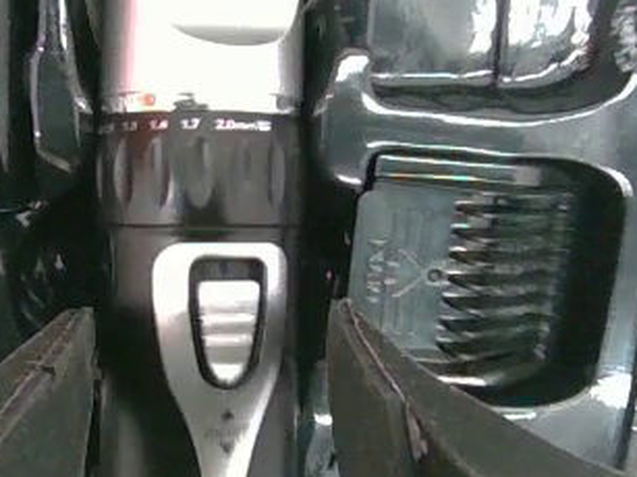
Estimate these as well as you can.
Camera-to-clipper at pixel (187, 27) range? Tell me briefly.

About 14.3 centimetres from the camera.

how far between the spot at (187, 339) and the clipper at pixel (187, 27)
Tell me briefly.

Just about 5.5 centimetres.

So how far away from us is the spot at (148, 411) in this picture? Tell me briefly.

The depth is 14.6 centimetres.

